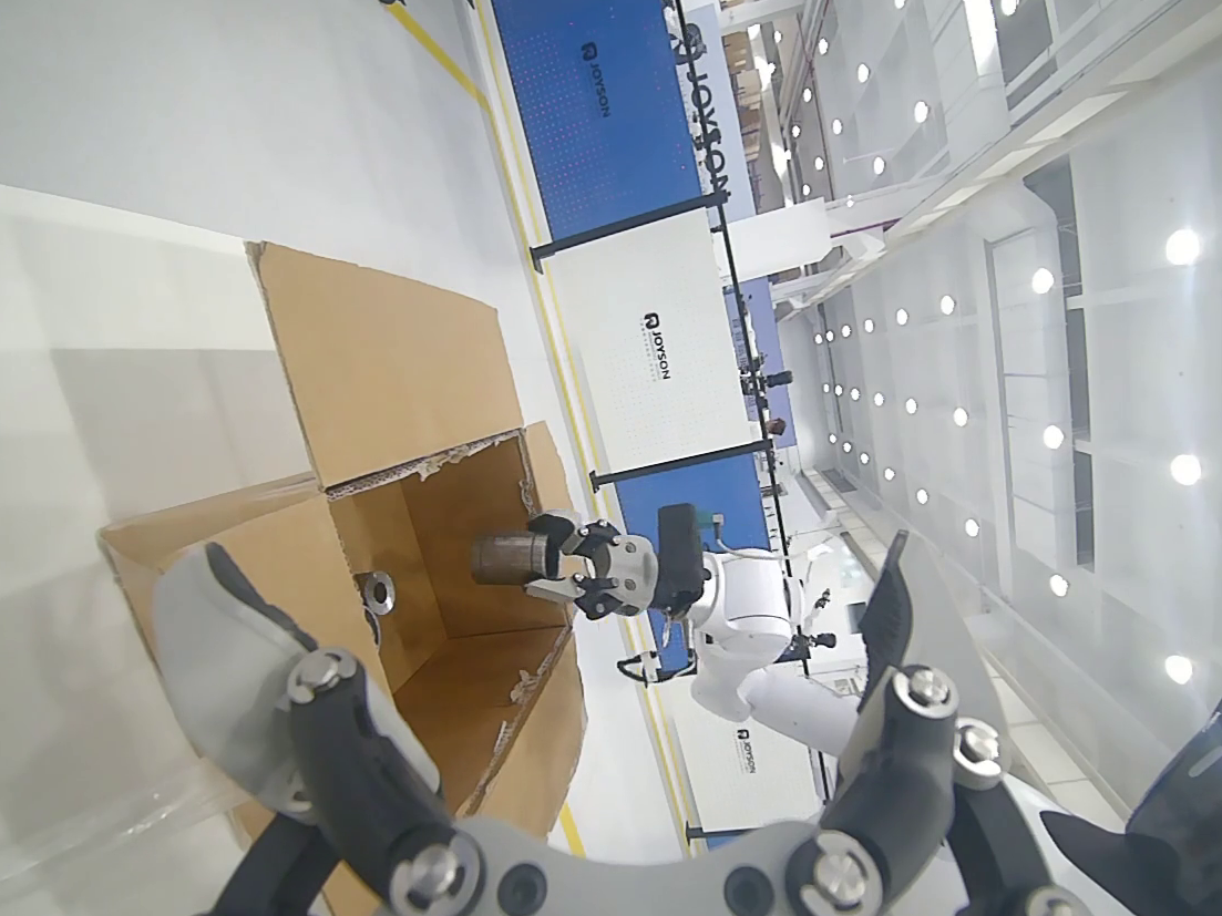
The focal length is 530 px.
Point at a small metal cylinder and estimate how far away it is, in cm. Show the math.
Pixel: (505, 558)
Opposite edges: (470, 561), (548, 557)
Size in pixels = sqrt((548 - 470)^2 + (561 - 557)^2) = 78 px
Actual size: about 7.4 cm
Depth = focal length * actual size / size in pixels = 530 * 7.4 / 78 = 50.3 cm
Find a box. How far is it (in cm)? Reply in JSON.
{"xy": [421, 449], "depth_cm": 34.5}
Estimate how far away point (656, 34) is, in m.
2.685
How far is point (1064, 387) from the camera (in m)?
4.558
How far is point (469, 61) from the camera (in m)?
2.666
